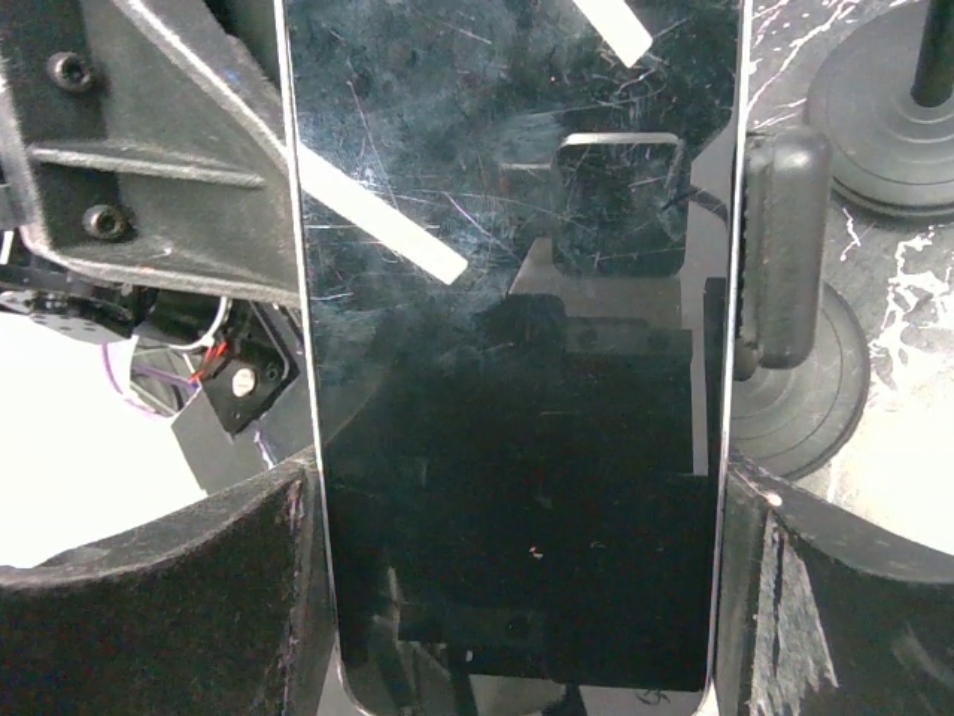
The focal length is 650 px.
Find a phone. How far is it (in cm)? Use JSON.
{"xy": [517, 127], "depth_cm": 9.6}
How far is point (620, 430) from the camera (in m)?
0.106
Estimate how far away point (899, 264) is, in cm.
30.2
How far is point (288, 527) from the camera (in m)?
0.101
